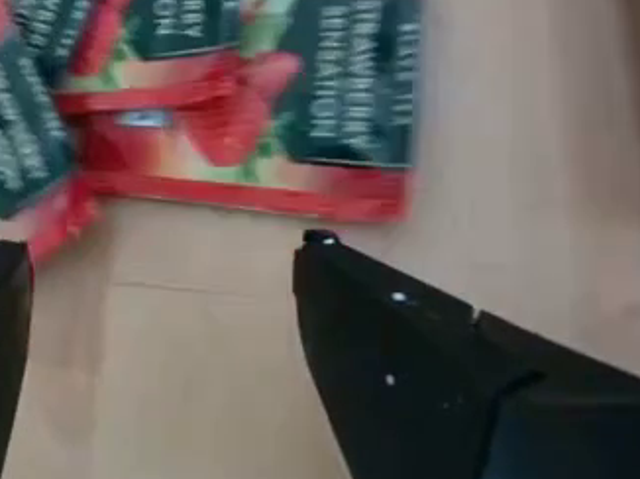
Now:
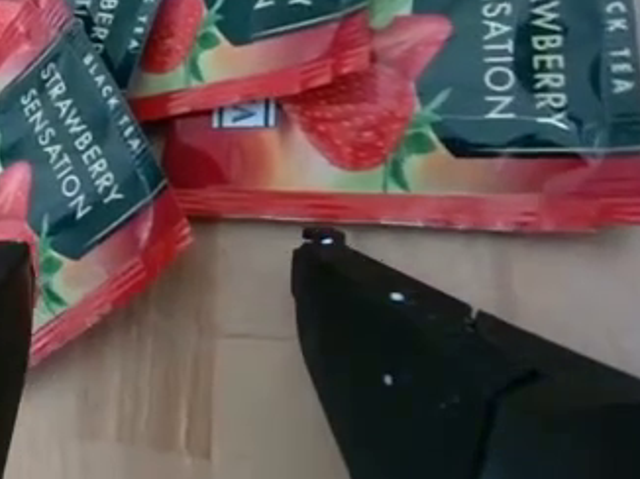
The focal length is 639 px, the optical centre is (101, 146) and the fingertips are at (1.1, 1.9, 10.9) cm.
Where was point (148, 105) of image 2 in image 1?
[70, 101]
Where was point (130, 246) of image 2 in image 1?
[50, 213]
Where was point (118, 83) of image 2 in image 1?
[47, 83]
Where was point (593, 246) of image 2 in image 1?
[375, 230]
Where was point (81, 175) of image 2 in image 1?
[13, 155]
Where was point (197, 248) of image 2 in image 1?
[101, 217]
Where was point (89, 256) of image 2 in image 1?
[16, 218]
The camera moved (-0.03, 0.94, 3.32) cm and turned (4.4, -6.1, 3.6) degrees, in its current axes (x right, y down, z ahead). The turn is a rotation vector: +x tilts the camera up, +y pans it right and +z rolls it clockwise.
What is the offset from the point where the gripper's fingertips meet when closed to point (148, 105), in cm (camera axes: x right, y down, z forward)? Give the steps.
Same point in image 1: (70, 101)
Lens distortion: small
Without the rotation = (70, 101) rotated by (-4.4, 6.1, -3.6) degrees = (137, 150)
Shift in y = 150 - 105 = 45 px
Pixels from centre = 150 - 146 = 4 px
Depth = (focal length × move down - pixels from centre × move ahead) / shift = (639 × 0.94 - 4 × 3.32) / 45 = (600.66 - 13.28) / 45 = 587.38 / 45 = 13.1 cm
Right of the camera = (x - centre x) × depth / focal length = (148 - 101) × 13.1 / 639 = 1.0 cm
Down from the camera = (y - centre y) × depth / focal length = (105 - 146) × 13.1 / 639 = -0.8 cm
From the fingertips = (right, down, depth) - fingertips = (1.0, -0.8, 13.1) - (1.1, 1.9, 10.9) = (-0.1, -2.7, 2.2) cm
Would the fingertips close on that exact spot? no
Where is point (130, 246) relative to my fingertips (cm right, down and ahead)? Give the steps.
Same point in image 1: (50, 213)
Lens distortion: small
Without the rotation = (50, 213) rotated by (-4.4, 6.1, -3.6) degrees = (124, 264)
Shift in y = 264 - 246 = 18 px
Pixels from centre = 264 - 146 = 118 px
Depth = (focal length × move down - pixels from centre × move ahead) / shift = (639 × 0.94 - 118 × 3.32) / 18 = (600.66 - 391.76) / 18 = 208.9 / 18 = 11.6 cm
Right of the camera = (x - centre x) × depth / focal length = (130 - 101) × 11.6 / 639 = 0.5 cm
Down from the camera = (y - centre y) × depth / focal length = (246 - 146) × 11.6 / 639 = 1.8 cm
From the fingertips = (right, down, depth) - fingertips = (0.5, 1.8, 11.6) - (1.1, 1.9, 10.9) = (-0.6, -0.1, 0.7) cm
Would the fingertips close on that exact spot? maybe
